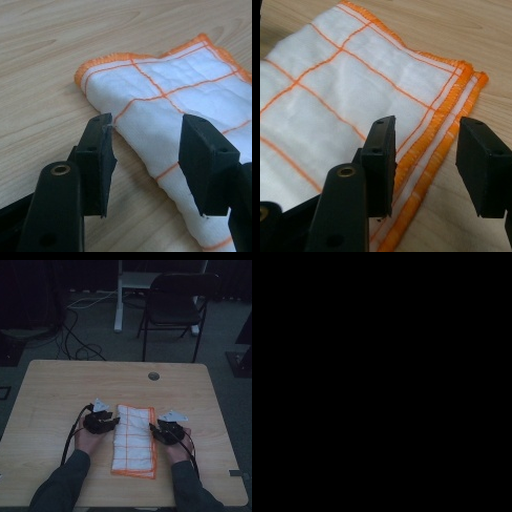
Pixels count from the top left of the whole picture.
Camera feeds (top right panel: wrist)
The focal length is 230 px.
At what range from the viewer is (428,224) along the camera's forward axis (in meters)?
0.118

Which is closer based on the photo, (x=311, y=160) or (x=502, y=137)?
(x=311, y=160)

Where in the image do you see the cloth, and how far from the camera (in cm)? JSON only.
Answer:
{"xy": [340, 89], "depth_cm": 15.5}

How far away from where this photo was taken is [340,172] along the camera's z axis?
0.070 metres

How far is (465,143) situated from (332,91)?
0.315 ft

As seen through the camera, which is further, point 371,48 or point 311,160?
point 371,48

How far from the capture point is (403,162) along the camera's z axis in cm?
13.1

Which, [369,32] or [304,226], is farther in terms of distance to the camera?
[369,32]

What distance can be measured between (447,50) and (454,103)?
63 millimetres

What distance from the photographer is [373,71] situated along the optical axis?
0.526 ft

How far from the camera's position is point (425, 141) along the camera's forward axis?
0.137 m

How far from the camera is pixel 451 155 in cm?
13.8

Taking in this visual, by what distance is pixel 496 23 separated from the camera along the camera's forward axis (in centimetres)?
21.0

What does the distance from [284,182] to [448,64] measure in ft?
0.423

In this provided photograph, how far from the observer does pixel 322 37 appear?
0.169 m

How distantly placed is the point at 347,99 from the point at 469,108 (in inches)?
3.22

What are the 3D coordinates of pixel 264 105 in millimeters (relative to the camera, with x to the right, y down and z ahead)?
(-72, -12, 141)

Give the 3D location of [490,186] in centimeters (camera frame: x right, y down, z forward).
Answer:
(3.4, 2.0, 7.2)
